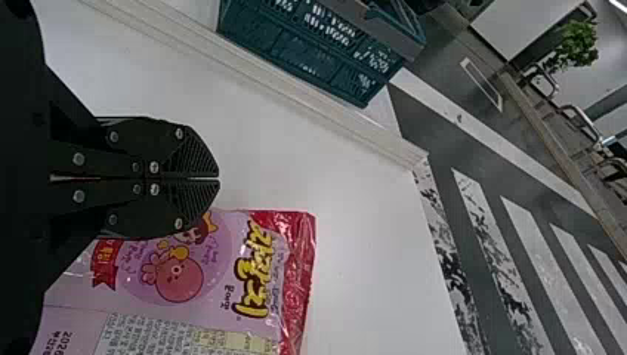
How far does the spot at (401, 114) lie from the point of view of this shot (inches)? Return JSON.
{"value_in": 107}

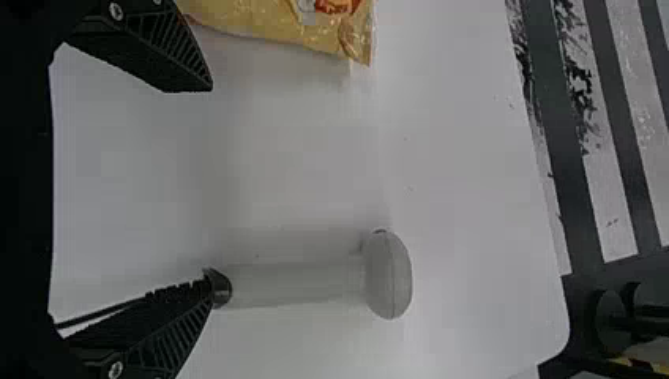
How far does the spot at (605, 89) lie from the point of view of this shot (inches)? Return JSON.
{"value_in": 88}

